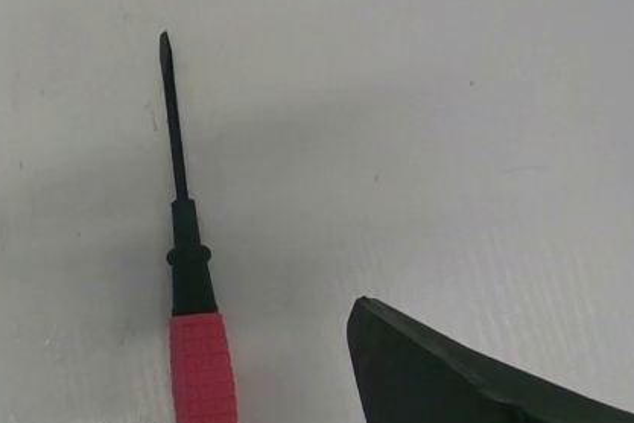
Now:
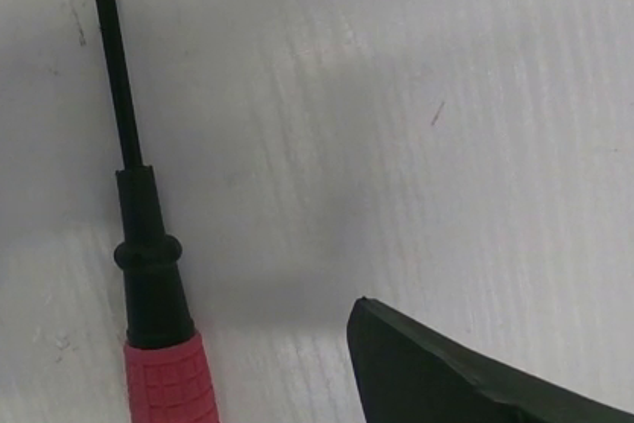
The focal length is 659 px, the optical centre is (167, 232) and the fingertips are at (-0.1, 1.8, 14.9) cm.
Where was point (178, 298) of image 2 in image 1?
[207, 286]
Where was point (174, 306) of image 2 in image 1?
[205, 288]
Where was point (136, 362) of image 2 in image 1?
[177, 324]
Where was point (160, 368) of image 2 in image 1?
[193, 328]
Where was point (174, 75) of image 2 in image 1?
[211, 146]
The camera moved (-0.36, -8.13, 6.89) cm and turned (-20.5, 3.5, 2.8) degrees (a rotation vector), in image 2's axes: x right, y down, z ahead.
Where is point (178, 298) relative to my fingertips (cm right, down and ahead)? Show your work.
Same point in image 1: (207, 286)
Lens distortion: small
Corrected for the turn = (207, 286) rotated by (20.5, -3.5, -2.8) degrees = (164, 44)
Disparity in y = 44 - 298 = -254 px
Pixels from centre = 44 - 232 = -188 px
Depth = (focal length * move down - pixels from centre * move ahead) / disparity = (659 * (-8.13) - (-188) * 6.89) / (-254) = (-5357.67 - (-1295.32)) / (-254) = -4062.35 / (-254) = 16.0 cm
Right of the camera = (x - centre x) * depth / focal length = (178 - 167) * 16.0 / 659 = 0.3 cm
Down from the camera = (y - centre y) * depth / focal length = (298 - 232) * 16.0 / 659 = 1.6 cm
Offset = (right, down, depth) - fingertips = (0.3, 1.6, 16.0) - (-0.1, 1.8, 14.9) = (0.4, -0.2, 1.1) cm
Between the fingers? maybe
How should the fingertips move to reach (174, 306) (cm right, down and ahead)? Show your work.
Same point in image 1: (205, 288)
Lens distortion: small
Corrected for the turn = (205, 288) rotated by (20.5, -3.5, -2.8) degrees = (162, 47)
Disparity in y = 47 - 306 = -259 px
Pixels from centre = 47 - 232 = -185 px
Depth = (focal length * move down - pixels from centre * move ahead) / disparity = (659 * (-8.13) - (-185) * 6.89) / (-259) = (-5357.67 - (-1274.65)) / (-259) = -4083.02 / (-259) = 15.8 cm
Right of the camera = (x - centre x) * depth / focal length = (174 - 167) * 15.8 / 659 = 0.2 cm
Down from the camera = (y - centre y) * depth / focal length = (306 - 232) * 15.8 / 659 = 1.8 cm
Offset = (right, down, depth) - fingertips = (0.2, 1.8, 15.8) - (-0.1, 1.8, 14.9) = (0.3, 0.0, 0.9) cm
Between the fingers? maybe
